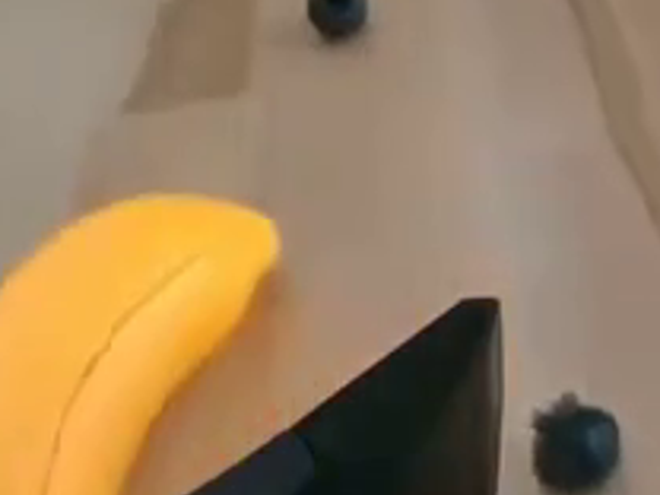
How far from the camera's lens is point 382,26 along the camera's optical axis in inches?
10.80

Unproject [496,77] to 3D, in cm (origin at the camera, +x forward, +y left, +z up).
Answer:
(24.8, -4.1, 4.1)

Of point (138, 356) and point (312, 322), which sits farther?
point (312, 322)

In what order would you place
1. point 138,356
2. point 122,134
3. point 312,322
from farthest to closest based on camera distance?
point 122,134 > point 312,322 > point 138,356

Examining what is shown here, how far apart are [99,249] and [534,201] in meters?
0.085

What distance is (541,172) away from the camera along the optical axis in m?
0.220

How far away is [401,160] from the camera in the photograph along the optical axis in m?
0.234

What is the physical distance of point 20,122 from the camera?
279mm

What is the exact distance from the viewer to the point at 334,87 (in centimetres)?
25.9

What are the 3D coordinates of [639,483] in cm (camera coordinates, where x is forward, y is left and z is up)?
(16.4, -5.0, -3.9)

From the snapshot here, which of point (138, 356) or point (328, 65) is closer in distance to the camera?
point (138, 356)

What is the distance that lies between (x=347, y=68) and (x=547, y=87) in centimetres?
5.3

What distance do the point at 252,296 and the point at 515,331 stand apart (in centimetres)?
5.1

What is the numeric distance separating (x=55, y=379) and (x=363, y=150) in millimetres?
92

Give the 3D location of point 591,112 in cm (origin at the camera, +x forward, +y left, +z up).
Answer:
(23.0, -6.0, 3.1)

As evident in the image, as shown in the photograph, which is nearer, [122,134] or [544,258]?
[544,258]

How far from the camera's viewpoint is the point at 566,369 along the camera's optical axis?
0.183 meters

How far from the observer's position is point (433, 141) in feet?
0.774

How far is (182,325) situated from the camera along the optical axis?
19.1 cm

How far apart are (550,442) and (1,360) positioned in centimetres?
8.5

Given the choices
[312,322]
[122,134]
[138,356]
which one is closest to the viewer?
[138,356]

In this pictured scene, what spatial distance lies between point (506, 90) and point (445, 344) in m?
0.159

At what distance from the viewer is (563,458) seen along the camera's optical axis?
16.2 centimetres
